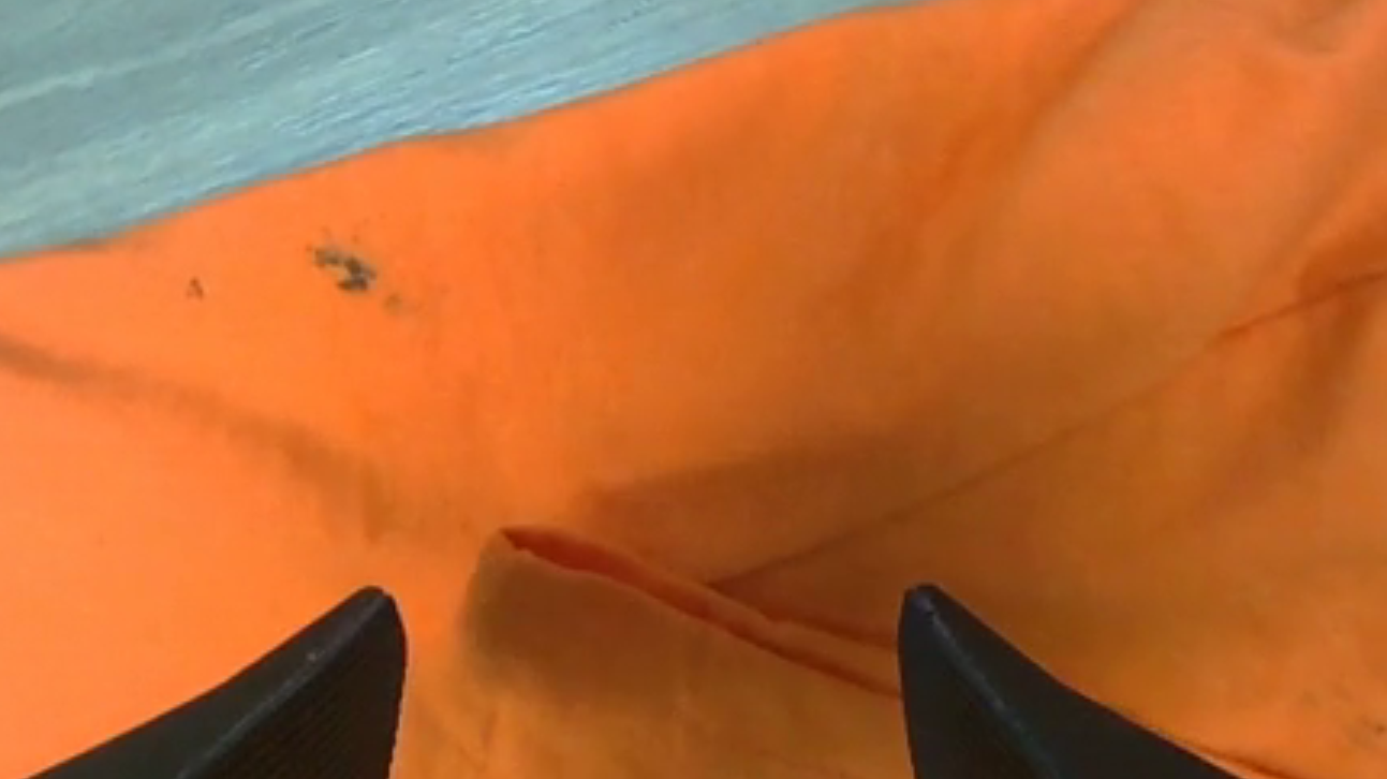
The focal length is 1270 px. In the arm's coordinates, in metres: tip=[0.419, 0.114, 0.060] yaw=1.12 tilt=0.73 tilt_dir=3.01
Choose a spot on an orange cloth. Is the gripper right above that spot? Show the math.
Orange cloth: at (1224, 307)
Going straight down, the gripper lands at: (682, 579)
Error right in the image ≈ 0.064 m
Error up in the image ≈ 0.036 m
Image right, in the arm's axes = (cos(yaw), sin(yaw)) = (cos(1.12), sin(1.12)) = (0.436, 0.900)
Image up, in the arm's axes = (-sin(yaw), cos(yaw)) = (-0.900, 0.436)
Move = error right * image right + error up * image up = 0.064 * (0.436, 0.900) + 0.036 * (-0.900, 0.436) = (-0.004, 0.073) m
Target = tip + move = (0.419, 0.114) + (-0.004, 0.073) = (0.415, 0.187) m
Length of the move = sqrt((-0.004)^2 + 0.073^2) = 0.073 m
Lined up (within 0.02 m)? 0.073 >= 0.02, so no
